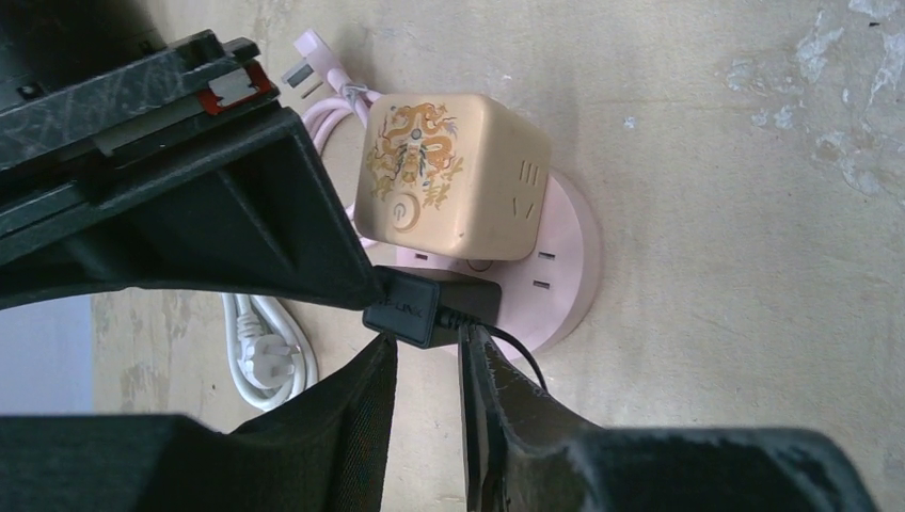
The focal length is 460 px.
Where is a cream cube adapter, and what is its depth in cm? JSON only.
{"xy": [457, 155], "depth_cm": 15.4}
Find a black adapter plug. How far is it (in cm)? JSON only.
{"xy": [434, 299], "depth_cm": 16.4}
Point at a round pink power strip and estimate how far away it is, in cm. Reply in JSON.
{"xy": [548, 282], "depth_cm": 20.0}
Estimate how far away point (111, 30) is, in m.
0.113
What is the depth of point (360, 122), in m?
0.298
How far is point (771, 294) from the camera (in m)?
0.180
